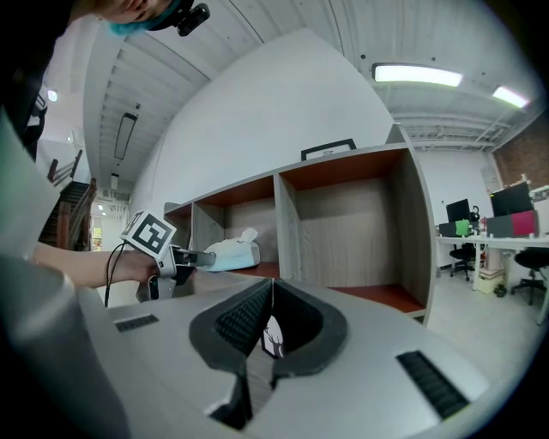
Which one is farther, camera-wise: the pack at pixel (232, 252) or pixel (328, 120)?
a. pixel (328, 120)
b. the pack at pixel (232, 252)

a.

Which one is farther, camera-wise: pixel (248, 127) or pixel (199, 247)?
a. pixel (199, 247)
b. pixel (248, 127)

b.

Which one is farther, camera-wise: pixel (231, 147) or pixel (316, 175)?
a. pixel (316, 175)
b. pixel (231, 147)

b.

